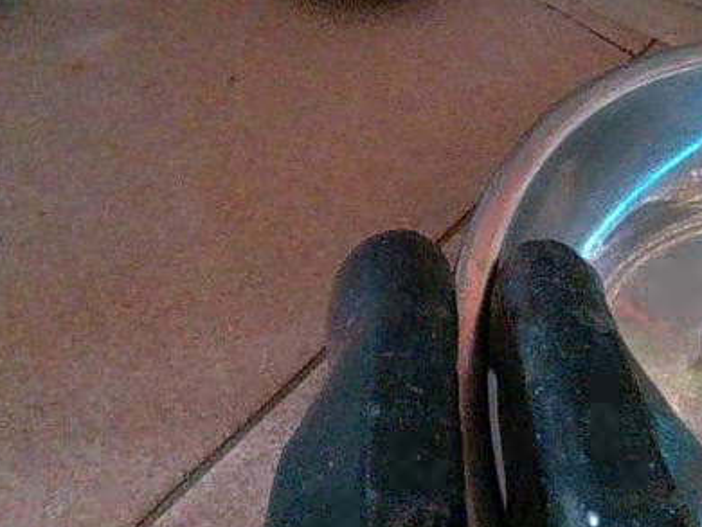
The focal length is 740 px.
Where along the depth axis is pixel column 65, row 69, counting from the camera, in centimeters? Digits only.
16.7
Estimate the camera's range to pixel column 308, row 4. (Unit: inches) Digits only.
7.2
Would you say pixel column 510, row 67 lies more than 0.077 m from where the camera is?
Yes.
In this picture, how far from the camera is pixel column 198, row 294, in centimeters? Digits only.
13.6
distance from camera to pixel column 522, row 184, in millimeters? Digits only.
115
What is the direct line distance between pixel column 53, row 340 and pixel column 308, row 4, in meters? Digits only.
0.103
